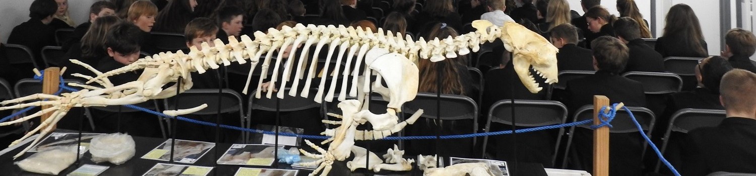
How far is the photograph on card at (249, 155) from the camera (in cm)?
330.3
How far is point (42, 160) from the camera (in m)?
3.031
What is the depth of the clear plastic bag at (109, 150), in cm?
313.3
